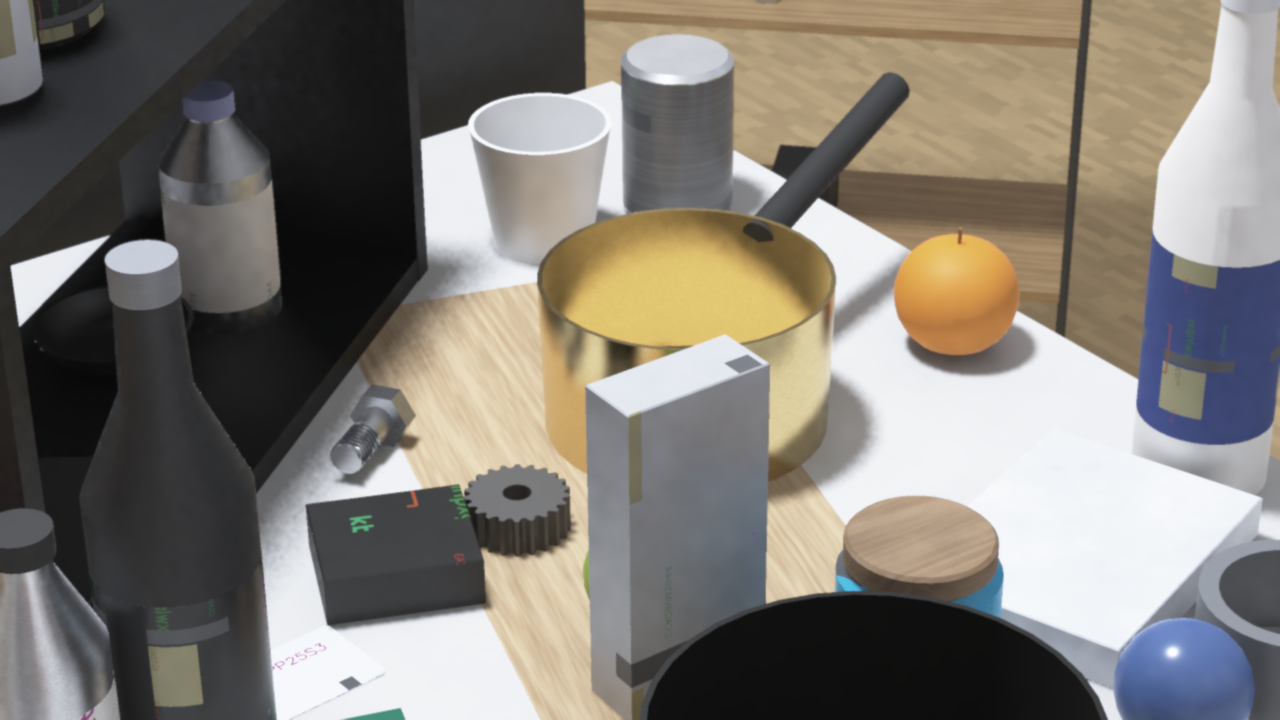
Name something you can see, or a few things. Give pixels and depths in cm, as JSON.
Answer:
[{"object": "bottle", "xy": [173, 520], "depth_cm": 116.5}, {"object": "box", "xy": [395, 554], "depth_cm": 143.2}]

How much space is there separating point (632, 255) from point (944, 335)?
0.192 metres

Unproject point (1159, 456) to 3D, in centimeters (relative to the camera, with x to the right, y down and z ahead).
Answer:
(28.7, 5.3, 151.6)

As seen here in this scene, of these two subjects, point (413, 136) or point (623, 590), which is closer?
point (623, 590)

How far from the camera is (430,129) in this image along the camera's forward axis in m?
1.999

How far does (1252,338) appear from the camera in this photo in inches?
57.74

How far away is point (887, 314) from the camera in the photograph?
170.9 centimetres

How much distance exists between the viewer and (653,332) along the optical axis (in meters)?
1.662

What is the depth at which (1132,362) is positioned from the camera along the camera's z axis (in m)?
3.133

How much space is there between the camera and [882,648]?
126.1 centimetres

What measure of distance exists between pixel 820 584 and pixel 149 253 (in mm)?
463

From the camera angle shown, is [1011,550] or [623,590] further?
[1011,550]

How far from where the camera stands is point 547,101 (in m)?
1.792

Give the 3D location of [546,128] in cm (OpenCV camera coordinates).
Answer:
(-6.1, -15.2, 179.9)

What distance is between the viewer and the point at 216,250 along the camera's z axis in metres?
1.631

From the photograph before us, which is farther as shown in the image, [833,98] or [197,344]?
[833,98]

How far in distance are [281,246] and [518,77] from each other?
0.333 metres

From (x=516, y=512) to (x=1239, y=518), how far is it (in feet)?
1.268
